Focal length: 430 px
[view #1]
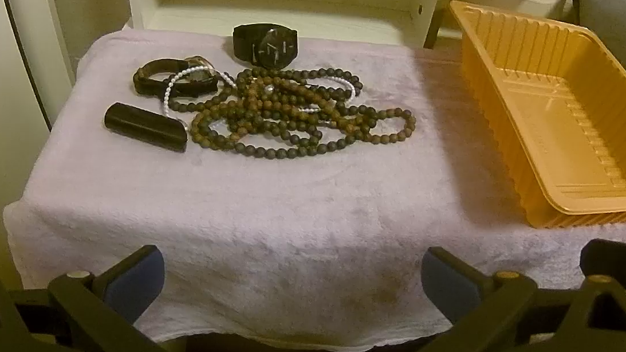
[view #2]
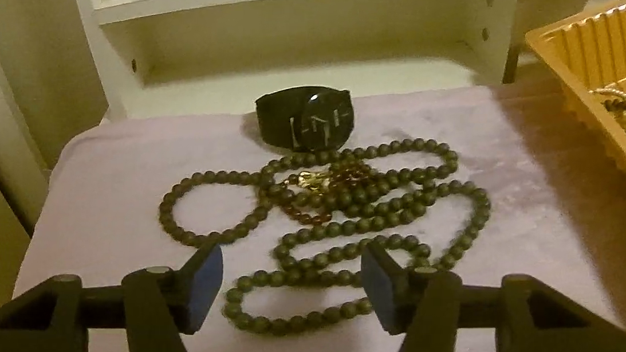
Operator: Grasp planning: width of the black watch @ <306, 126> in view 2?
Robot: 2.4 in
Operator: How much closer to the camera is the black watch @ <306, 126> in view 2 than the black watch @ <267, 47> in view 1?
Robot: 4.9 in
